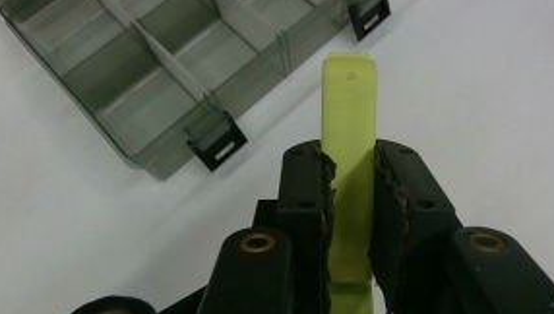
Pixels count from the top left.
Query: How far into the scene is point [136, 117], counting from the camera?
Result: 25.5 cm
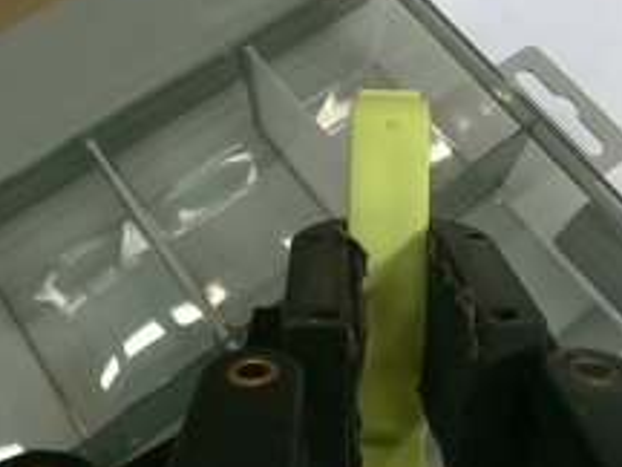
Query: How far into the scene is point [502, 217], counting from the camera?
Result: 18.9 cm
